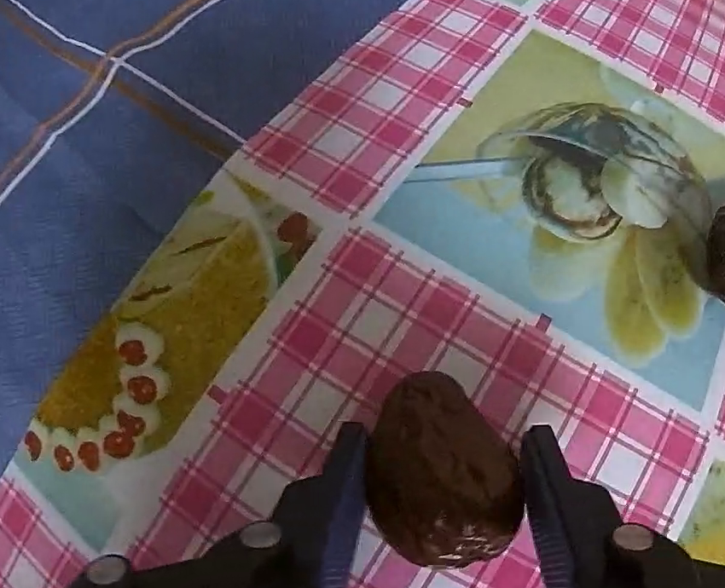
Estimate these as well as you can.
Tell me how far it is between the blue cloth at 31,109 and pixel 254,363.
Around 158 millimetres
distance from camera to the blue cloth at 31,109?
Around 184 millimetres
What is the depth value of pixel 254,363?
Around 140 millimetres
